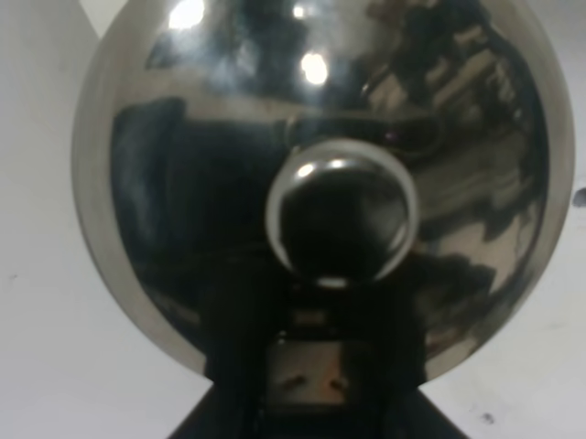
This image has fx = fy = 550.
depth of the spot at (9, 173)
334mm

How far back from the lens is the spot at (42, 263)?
354mm

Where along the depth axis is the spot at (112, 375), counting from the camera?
391mm

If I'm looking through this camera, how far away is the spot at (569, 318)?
232mm

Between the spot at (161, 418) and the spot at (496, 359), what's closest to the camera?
the spot at (496, 359)

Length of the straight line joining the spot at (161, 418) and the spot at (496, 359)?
251mm

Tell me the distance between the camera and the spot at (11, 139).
333mm

